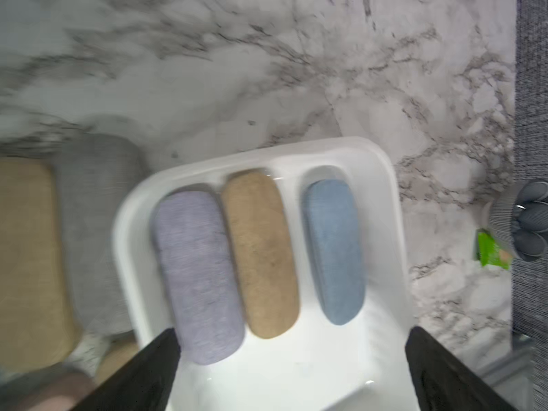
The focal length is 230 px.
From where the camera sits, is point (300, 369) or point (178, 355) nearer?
point (178, 355)

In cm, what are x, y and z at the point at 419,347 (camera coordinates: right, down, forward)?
(5.3, 4.9, 8.1)

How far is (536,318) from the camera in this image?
40.5 cm

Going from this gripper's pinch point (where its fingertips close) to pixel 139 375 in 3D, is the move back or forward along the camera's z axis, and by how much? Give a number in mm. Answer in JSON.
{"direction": "back", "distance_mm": 21}

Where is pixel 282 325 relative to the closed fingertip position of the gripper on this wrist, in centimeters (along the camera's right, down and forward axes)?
(0.3, 6.6, 14.3)

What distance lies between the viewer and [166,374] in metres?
0.088

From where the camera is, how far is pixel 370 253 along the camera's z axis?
27.1 centimetres

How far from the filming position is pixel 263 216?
214mm

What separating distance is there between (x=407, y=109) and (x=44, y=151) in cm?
39.1

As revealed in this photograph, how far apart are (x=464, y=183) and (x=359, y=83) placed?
8.92 inches

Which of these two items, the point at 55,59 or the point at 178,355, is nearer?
the point at 178,355

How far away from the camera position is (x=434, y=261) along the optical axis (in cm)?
33.8

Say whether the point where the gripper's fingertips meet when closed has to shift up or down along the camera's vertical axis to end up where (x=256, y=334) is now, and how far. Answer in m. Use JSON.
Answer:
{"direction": "down", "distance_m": 0.072}

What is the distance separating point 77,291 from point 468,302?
52.3cm

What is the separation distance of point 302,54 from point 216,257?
0.222 metres

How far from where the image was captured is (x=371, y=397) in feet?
0.903

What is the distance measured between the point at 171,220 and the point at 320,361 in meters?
0.248

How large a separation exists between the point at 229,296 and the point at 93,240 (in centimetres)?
11.8

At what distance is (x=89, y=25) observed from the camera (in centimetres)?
20.6

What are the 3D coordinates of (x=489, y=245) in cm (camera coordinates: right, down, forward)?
(34.8, 5.9, 34.8)

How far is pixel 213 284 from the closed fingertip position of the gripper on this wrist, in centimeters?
13.2

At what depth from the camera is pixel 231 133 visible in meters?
0.243

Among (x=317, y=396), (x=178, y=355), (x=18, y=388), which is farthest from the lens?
(x=317, y=396)

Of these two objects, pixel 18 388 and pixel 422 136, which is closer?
pixel 18 388

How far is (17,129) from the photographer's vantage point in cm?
20.1

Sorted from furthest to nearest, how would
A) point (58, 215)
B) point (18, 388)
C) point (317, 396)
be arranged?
point (317, 396), point (18, 388), point (58, 215)

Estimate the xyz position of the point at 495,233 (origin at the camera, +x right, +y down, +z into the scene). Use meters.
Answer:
(0.333, 0.039, 0.324)
